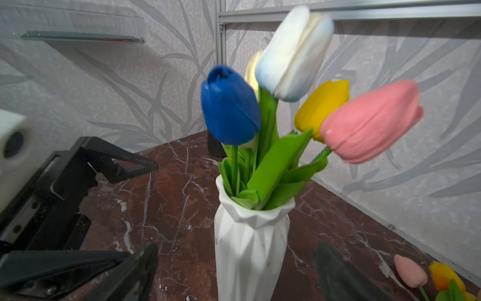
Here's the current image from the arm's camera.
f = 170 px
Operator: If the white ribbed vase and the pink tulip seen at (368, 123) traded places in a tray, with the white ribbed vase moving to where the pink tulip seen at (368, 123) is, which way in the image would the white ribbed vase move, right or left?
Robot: right
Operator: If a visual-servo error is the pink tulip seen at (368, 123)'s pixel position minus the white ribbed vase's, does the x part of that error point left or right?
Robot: right
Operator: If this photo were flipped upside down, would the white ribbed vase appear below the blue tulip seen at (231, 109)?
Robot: no
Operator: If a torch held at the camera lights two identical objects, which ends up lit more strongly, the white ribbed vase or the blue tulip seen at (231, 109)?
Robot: the blue tulip
